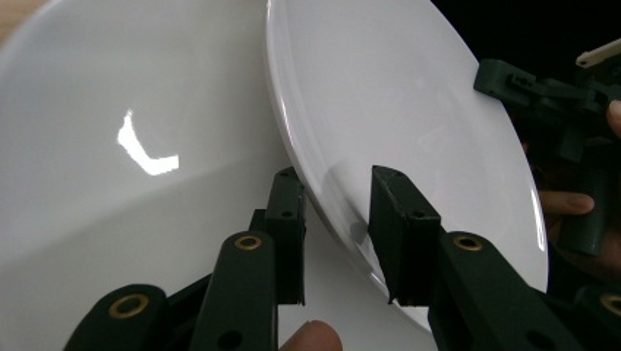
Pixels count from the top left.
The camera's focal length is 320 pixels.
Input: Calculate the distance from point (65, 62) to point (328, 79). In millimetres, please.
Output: 102 mm
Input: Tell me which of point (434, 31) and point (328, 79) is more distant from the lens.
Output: point (434, 31)
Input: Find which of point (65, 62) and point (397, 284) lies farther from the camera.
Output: point (65, 62)
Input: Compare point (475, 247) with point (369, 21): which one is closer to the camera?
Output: point (475, 247)
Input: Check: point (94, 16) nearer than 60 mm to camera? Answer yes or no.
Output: no
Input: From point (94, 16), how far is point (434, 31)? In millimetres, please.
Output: 192 mm
